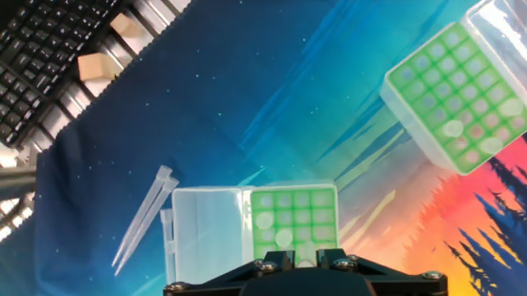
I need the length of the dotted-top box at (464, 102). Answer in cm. 12.0
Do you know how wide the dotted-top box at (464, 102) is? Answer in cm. 8.5
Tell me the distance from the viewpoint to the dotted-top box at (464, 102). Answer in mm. 415
